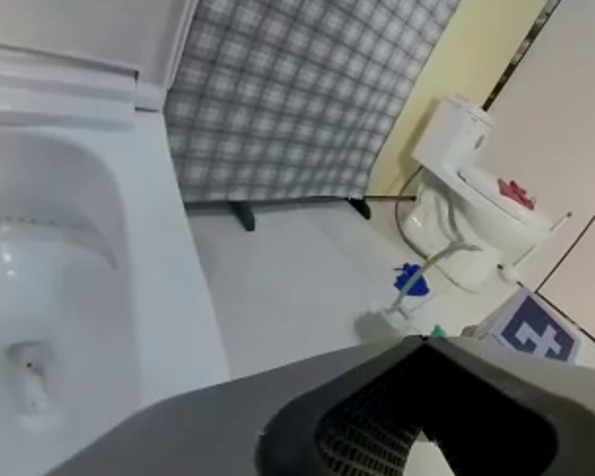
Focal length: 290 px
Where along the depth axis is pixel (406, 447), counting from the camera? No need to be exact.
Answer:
4 inches
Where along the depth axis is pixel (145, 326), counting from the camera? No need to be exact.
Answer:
7 inches
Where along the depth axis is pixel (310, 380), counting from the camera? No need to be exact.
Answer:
3 inches
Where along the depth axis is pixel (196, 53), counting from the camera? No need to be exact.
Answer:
23 inches
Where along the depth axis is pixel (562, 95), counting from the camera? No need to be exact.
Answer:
41 inches
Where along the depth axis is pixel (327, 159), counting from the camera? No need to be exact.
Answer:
41 inches
